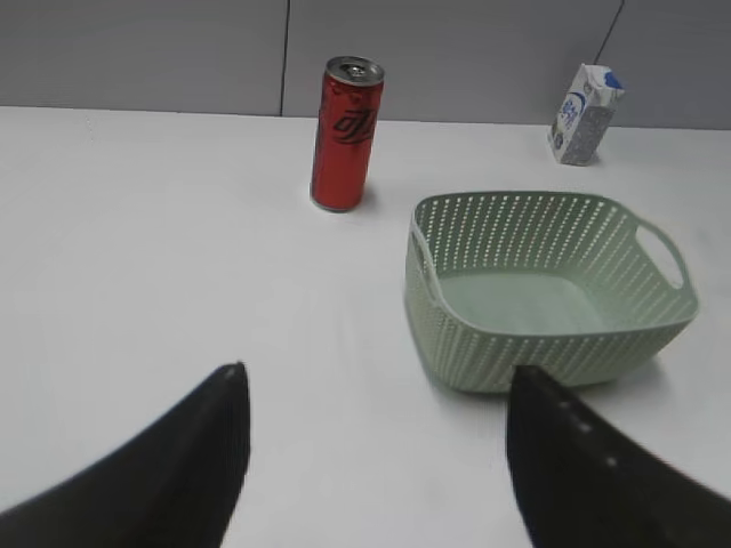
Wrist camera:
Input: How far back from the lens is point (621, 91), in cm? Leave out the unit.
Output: 65.7
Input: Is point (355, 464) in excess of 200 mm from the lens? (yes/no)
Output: Yes
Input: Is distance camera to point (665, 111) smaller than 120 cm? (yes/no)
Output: Yes
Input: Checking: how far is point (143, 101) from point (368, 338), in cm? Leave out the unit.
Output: 39.4
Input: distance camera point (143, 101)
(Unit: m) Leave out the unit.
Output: 0.633
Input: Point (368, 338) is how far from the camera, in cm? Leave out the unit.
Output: 44.3
